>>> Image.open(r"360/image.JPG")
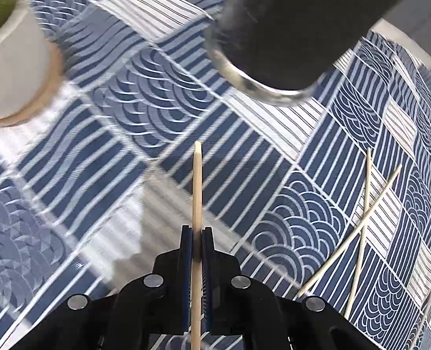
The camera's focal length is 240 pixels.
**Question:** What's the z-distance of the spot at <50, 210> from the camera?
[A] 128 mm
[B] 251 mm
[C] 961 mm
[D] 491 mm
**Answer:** [A] 128 mm

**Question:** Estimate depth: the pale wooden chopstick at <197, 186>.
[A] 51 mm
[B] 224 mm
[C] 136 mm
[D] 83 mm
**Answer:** [C] 136 mm

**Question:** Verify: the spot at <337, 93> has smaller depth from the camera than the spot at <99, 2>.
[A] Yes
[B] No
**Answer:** [B] No

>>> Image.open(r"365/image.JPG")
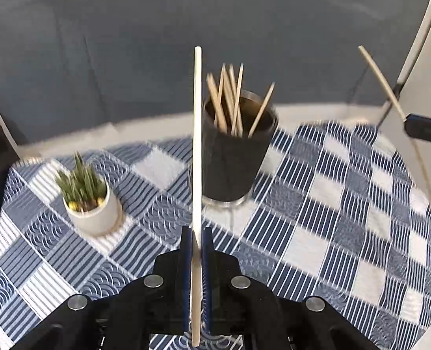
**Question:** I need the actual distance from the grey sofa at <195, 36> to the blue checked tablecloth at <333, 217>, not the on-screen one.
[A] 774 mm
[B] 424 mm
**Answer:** [B] 424 mm

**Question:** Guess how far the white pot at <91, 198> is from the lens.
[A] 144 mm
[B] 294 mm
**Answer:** [B] 294 mm

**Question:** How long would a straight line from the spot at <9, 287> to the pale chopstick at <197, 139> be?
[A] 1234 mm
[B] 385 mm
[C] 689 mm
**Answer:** [B] 385 mm

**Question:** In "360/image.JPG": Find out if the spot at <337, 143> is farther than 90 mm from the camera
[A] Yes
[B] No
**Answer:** [A] Yes

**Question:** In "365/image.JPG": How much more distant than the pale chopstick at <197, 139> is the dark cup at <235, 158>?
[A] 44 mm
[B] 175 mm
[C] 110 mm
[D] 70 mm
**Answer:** [B] 175 mm

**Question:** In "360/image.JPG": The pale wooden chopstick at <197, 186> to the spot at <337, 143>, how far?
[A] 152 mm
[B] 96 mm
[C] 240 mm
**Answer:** [A] 152 mm

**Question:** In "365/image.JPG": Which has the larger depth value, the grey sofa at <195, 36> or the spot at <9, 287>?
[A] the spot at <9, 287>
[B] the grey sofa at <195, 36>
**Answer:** [B] the grey sofa at <195, 36>

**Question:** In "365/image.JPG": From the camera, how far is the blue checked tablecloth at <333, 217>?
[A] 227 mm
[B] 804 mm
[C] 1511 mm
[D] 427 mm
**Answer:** [D] 427 mm

